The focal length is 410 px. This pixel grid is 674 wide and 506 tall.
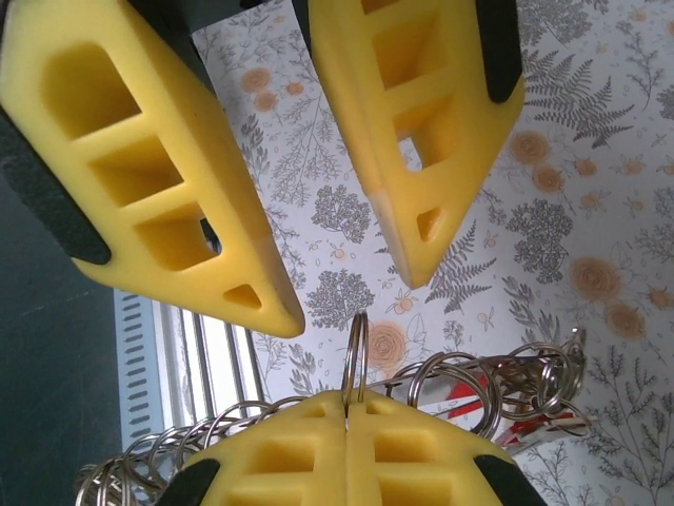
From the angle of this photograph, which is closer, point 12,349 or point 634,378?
point 634,378

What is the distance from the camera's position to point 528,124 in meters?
0.432

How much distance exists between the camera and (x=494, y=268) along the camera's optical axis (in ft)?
1.237

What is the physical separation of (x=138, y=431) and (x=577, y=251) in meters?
0.427

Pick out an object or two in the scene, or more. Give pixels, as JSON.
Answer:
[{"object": "rings", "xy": [478, 392]}, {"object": "keyring", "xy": [356, 353]}]

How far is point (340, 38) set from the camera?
0.059 meters

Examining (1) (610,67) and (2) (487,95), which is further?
(1) (610,67)

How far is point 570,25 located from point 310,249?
0.405 m

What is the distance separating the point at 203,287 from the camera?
70mm

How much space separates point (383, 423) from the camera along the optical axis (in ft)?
0.240

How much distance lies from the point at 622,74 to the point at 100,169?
0.542 metres

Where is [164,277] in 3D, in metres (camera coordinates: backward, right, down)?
(-0.068, -0.029, 0.004)

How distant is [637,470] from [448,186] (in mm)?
354

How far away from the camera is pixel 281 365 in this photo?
368mm

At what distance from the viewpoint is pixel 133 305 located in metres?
0.412

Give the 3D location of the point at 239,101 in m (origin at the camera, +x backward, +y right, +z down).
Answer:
(-0.499, -0.123, -0.184)

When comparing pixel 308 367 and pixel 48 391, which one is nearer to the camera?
pixel 308 367

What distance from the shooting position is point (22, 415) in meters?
0.382
